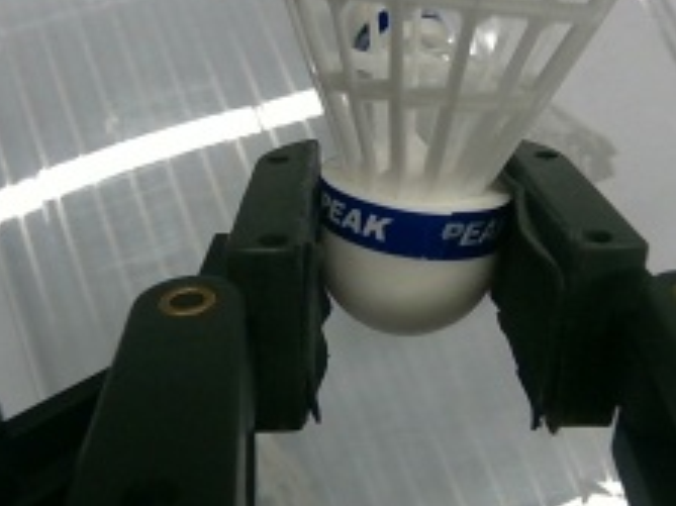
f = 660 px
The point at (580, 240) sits 79 millimeters from the camera.
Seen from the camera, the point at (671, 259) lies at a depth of 200 millimeters.
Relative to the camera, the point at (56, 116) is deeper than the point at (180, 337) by 117 millimeters.
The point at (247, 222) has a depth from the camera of 87 millimeters.
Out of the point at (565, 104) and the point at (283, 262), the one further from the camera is the point at (565, 104).
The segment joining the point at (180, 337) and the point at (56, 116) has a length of 142 millimeters.
